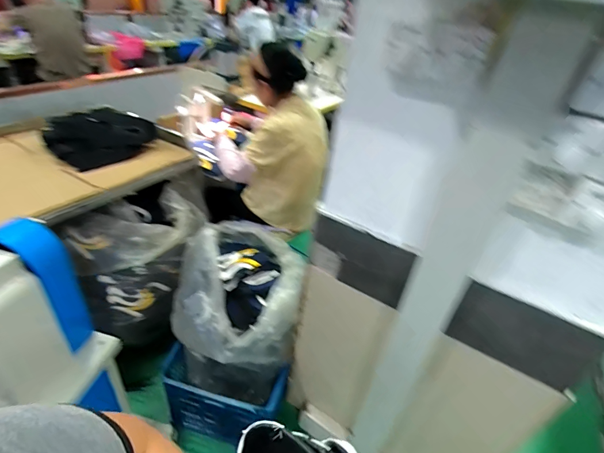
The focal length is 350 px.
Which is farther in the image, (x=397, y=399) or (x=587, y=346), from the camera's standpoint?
(x=397, y=399)

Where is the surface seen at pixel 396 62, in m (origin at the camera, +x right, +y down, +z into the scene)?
(0.172, -0.299, 0.636)

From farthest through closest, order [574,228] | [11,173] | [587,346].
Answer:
1. [11,173]
2. [587,346]
3. [574,228]

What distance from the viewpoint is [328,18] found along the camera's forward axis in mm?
2465

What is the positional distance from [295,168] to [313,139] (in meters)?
0.129

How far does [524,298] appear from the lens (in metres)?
0.716

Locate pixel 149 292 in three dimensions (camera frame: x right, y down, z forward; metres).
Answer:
(-0.600, 0.261, 1.369)

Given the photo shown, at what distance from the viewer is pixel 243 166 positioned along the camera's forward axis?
4.536 ft

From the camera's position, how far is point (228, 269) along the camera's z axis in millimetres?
1246

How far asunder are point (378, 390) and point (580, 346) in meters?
0.558

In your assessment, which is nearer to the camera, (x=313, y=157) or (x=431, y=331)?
(x=431, y=331)

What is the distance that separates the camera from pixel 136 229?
130.5cm

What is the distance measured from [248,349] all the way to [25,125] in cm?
123.2

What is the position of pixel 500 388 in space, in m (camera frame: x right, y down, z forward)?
(0.494, 0.405, 0.868)

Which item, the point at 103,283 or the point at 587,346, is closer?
the point at 587,346

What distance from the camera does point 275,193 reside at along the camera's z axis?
1412 mm

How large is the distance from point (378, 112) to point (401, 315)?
48.0 centimetres

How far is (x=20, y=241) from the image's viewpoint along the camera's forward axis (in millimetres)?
772

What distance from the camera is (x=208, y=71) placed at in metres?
1.549

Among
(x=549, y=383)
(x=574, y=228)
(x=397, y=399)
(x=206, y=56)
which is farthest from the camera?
(x=206, y=56)

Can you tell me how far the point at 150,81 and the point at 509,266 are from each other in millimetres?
1747

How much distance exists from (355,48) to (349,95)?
92mm

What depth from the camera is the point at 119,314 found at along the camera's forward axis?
4.362ft
